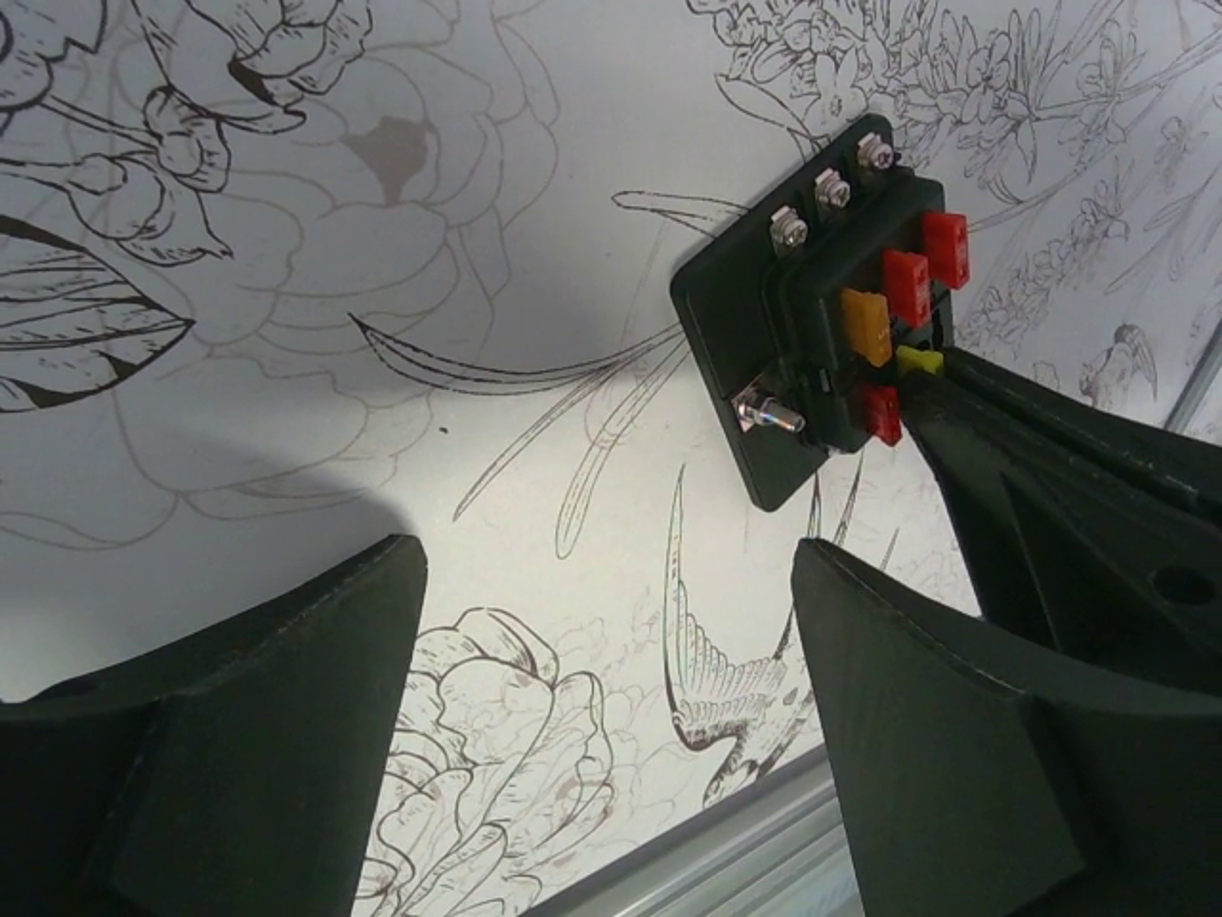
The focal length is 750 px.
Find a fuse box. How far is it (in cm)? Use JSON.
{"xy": [804, 306], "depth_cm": 17.2}
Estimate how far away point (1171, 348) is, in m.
0.389
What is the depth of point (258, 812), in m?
0.084
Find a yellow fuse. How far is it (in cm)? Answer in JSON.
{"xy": [867, 325], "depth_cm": 17.4}
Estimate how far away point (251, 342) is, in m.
0.119
